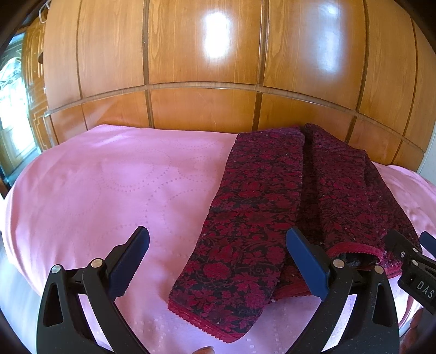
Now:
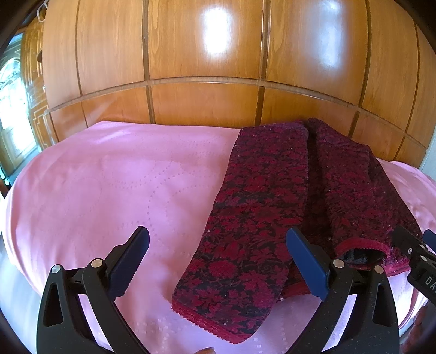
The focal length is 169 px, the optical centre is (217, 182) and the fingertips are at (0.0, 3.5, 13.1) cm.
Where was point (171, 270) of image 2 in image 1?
[168, 271]
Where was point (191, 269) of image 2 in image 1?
[186, 271]
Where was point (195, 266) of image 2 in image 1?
[190, 268]
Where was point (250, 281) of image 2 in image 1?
[242, 283]
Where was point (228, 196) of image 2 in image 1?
[223, 201]
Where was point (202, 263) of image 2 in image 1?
[197, 265]
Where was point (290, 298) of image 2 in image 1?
[282, 300]
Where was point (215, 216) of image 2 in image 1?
[211, 220]
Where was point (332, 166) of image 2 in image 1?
[327, 171]
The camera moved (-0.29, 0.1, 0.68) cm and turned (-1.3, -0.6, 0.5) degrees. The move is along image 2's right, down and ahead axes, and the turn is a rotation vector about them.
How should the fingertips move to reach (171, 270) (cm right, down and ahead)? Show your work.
Same point in image 1: (168, 271)
Lens distortion: too large to triangulate
Depth by eye ~ 16.8 cm
Right of the camera ~ -5.3 cm
Down from the camera ~ 10.0 cm
From the fingertips = (right, down, depth) - fingertips = (-5.3, 10.0, 16.8) - (0.0, 3.5, 13.1) = (-5.3, 6.5, 3.7) cm
Is that point where the fingertips would close? no
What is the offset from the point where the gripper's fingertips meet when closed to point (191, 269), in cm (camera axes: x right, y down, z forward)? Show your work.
Same point in image 1: (186, 271)
Lens distortion: too large to triangulate
Depth by eye ~ 15.4 cm
Right of the camera ~ -2.7 cm
Down from the camera ~ 8.9 cm
From the fingertips = (right, down, depth) - fingertips = (-2.7, 8.9, 15.4) - (0.0, 3.5, 13.1) = (-2.7, 5.4, 2.3) cm
Is that point where the fingertips would close? no
